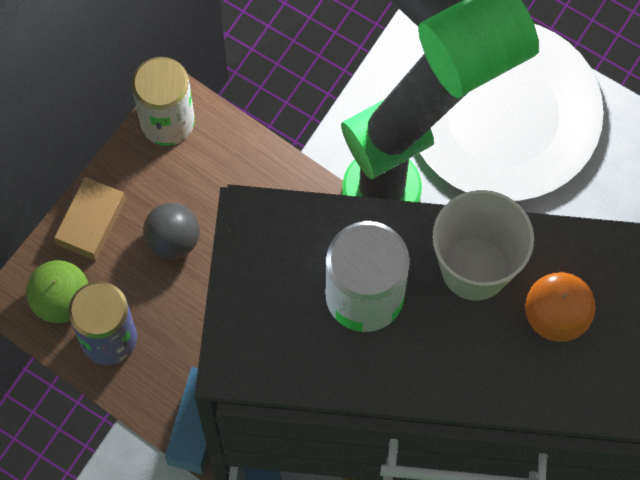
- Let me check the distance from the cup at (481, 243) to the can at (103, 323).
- 50 cm
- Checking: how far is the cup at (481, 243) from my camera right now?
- 181 cm
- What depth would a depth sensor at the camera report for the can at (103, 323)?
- 211 cm
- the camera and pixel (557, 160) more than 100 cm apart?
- yes
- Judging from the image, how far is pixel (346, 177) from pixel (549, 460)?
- 55 cm
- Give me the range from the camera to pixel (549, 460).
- 182 cm
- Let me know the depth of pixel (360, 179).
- 222 cm
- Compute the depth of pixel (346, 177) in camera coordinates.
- 225 cm
